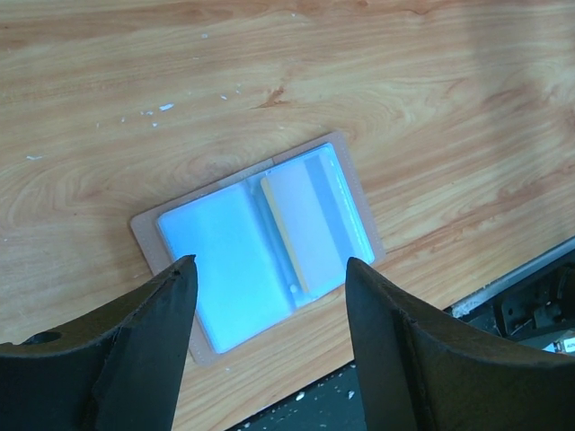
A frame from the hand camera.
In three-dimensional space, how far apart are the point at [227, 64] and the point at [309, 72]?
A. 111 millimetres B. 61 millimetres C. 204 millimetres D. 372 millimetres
B
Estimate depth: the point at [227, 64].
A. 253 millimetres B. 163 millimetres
A
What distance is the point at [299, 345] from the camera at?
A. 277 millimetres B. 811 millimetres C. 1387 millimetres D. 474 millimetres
A
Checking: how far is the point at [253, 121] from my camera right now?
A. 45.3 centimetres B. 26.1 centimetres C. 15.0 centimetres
B
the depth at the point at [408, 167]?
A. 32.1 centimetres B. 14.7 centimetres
A
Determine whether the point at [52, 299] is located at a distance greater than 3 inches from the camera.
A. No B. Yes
B
